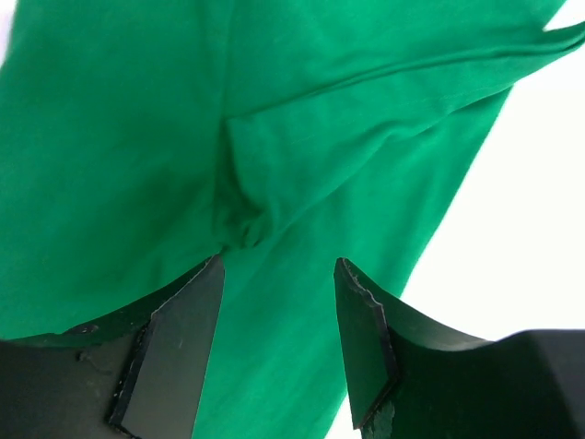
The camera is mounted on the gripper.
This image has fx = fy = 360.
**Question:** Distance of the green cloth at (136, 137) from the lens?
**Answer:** 14.8 cm.

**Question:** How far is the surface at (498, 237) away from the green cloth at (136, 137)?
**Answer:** 20.8 cm.

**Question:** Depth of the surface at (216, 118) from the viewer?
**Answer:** 15.4 cm.

